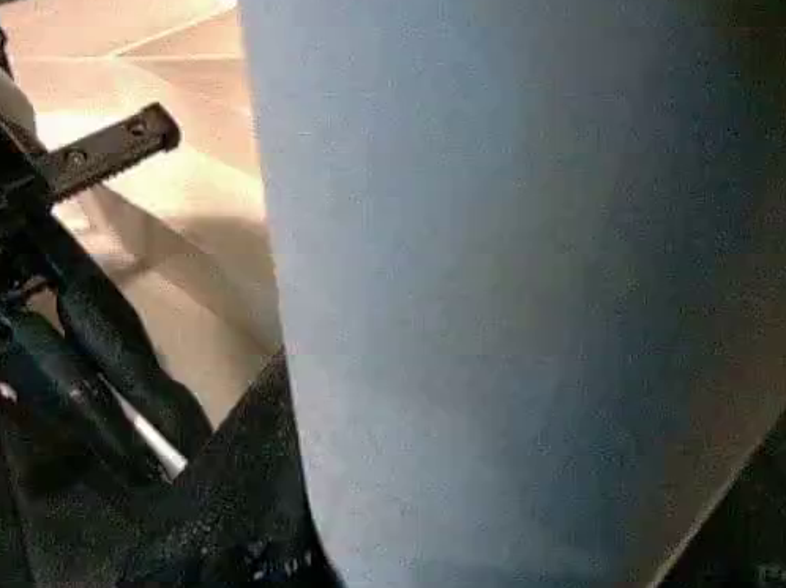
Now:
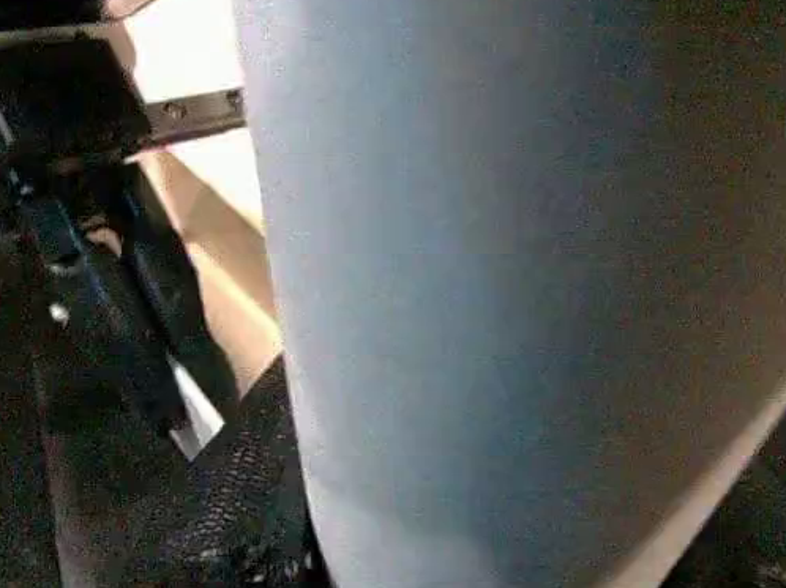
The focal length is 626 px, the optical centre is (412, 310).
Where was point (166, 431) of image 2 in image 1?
[138, 481]
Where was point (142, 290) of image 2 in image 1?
[86, 345]
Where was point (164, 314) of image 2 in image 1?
[110, 369]
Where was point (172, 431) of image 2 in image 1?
[144, 480]
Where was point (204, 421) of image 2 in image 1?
[169, 463]
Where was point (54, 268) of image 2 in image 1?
out of view
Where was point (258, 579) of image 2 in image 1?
on the gripper
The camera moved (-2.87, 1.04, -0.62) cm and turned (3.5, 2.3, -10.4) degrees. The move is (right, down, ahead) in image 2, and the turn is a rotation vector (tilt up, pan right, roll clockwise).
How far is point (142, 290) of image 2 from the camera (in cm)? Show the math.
Same point in image 1: (86, 345)
Lens distortion: small
Without the rotation = (86, 345) rotated by (-3.5, -2.3, 10.4) degrees = (48, 321)
Parallax in x = 48 - 142 = -94 px
Pixels from centre = 48 - 412 = -364 px
Depth = (focal length · move right - pixels from centre · move ahead) / parallax = (626 · (-2.87) - (-364) · (-0.62)) / (-94) = (-1796.62 - 225.68) / (-94) = -2022.3 / (-94) = 21.5 cm
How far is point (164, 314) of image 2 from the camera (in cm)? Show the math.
Same point in image 1: (110, 369)
Lens distortion: small
Without the rotation = (110, 369) rotated by (-3.5, -2.3, 10.4) degrees = (67, 350)
Parallax in x = 67 - 164 = -97 px
Pixels from centre = 67 - 412 = -345 px
Depth = (focal length · move right - pixels from centre · move ahead) / parallax = (626 · (-2.87) - (-345) · (-0.62)) / (-97) = (-1796.62 - 213.9) / (-97) = -2010.52 / (-97) = 20.7 cm
